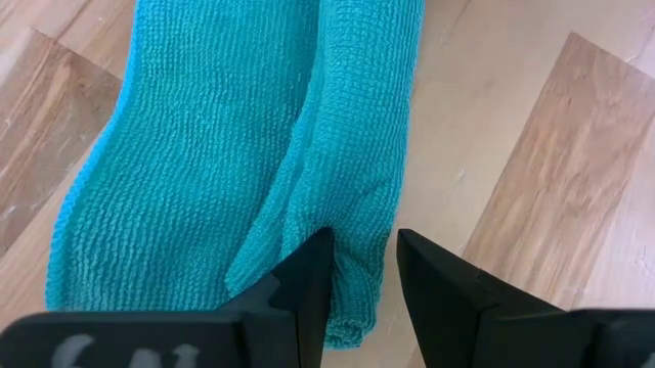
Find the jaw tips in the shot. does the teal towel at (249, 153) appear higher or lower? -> Higher
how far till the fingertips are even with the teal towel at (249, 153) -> Roughly 1.0 centimetres
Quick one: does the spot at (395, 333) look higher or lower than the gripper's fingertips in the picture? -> Lower
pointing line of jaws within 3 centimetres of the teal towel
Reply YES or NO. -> NO
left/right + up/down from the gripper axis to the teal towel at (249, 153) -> 3.7 centimetres left, 2.8 centimetres up
